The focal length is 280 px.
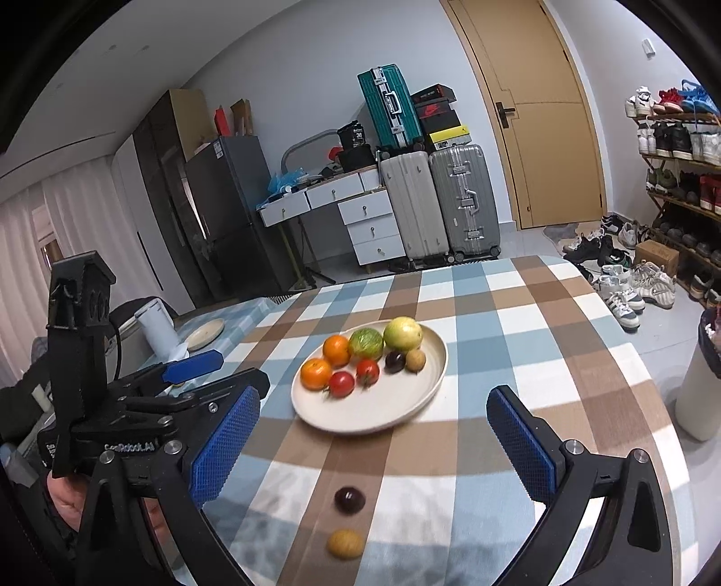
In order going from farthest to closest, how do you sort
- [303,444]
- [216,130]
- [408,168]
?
[216,130] > [408,168] > [303,444]

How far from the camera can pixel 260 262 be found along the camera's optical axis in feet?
6.856

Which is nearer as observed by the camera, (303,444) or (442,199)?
(303,444)

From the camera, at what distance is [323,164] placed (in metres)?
2.029

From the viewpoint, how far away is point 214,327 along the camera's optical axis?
940 millimetres

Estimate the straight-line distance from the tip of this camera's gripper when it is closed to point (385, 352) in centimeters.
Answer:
25.1

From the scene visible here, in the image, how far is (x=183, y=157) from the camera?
1.773 metres

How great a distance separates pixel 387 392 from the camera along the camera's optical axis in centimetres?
31.4

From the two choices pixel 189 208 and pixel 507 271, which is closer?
pixel 507 271

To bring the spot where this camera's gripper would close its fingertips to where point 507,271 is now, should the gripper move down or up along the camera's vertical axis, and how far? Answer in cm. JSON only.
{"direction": "up", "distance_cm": 11.5}

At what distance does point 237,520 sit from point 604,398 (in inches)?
15.35

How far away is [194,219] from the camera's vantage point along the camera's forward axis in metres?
2.092

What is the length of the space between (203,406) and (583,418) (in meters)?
0.298

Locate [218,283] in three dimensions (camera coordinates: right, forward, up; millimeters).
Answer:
(-1525, 2420, 281)

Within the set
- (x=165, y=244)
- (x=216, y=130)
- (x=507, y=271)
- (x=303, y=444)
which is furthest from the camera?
(x=165, y=244)

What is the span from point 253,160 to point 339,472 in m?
2.448

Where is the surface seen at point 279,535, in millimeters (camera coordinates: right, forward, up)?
(-86, 179, -203)

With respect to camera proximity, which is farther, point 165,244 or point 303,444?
point 165,244

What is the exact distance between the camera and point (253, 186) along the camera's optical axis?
194.6 cm

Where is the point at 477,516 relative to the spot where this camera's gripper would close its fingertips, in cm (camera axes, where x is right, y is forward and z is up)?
(7.9, 2.9, -12.0)

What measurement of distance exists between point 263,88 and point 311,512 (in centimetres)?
285.6

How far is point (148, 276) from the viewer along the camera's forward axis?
2501mm

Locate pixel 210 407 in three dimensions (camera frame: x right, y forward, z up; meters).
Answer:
(-0.084, 0.119, -0.049)

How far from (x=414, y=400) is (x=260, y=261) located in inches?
82.43

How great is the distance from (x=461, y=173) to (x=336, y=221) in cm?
114.8

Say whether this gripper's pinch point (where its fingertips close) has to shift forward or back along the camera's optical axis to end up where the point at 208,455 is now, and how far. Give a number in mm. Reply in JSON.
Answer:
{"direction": "back", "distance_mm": 66}

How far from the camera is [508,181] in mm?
1821
